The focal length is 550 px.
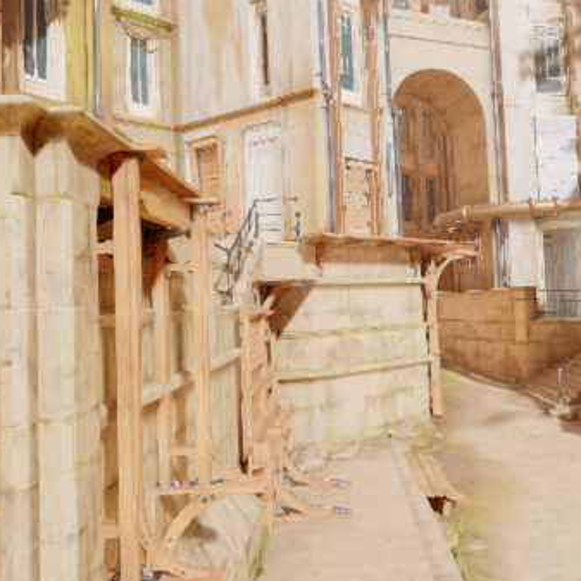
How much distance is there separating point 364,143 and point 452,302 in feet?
26.1

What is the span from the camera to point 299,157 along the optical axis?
637 inches

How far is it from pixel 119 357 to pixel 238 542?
4667 mm

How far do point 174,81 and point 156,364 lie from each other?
16.4 meters

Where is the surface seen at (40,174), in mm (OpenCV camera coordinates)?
(-1257, -595, 2914)

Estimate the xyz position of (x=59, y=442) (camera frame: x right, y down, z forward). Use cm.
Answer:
(-113, 75, 287)

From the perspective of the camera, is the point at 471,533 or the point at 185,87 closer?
the point at 471,533

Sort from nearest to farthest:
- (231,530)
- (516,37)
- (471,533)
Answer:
(231,530), (471,533), (516,37)

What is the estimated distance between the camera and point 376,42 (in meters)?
17.7

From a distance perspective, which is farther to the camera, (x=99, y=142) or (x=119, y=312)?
(x=119, y=312)

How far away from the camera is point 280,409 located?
12692 millimetres

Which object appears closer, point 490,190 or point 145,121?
point 145,121

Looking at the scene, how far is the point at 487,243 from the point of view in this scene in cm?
2033

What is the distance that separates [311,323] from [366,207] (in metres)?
5.63

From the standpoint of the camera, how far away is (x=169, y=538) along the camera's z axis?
5148 mm

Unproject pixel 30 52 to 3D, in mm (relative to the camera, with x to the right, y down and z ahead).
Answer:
(-6255, -5813, 13835)

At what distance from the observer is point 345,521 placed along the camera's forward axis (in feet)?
29.7

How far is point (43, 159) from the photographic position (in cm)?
291

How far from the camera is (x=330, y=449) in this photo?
13.0m

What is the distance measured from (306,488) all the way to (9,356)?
8.75 meters

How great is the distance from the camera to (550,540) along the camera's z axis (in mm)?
9373

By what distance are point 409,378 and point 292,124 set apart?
26.6 ft

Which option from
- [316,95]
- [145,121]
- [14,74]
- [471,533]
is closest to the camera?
[471,533]
